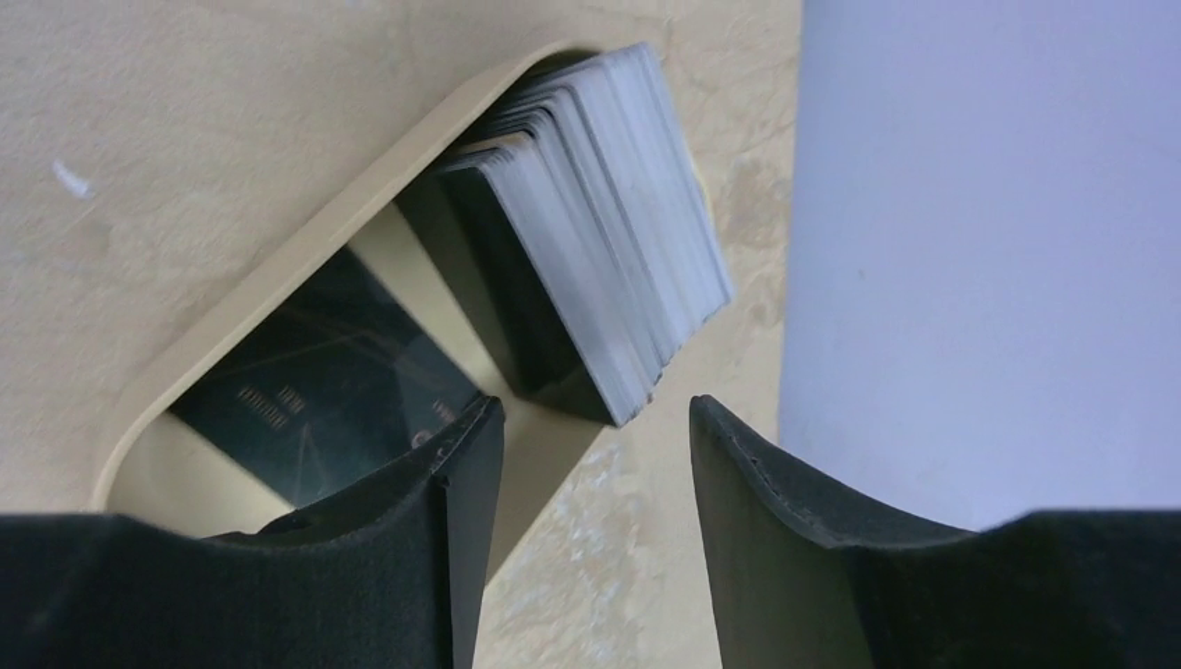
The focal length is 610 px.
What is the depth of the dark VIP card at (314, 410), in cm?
17.1
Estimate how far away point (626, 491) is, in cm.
27.6
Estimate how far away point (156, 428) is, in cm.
15.3
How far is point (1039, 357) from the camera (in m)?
0.267
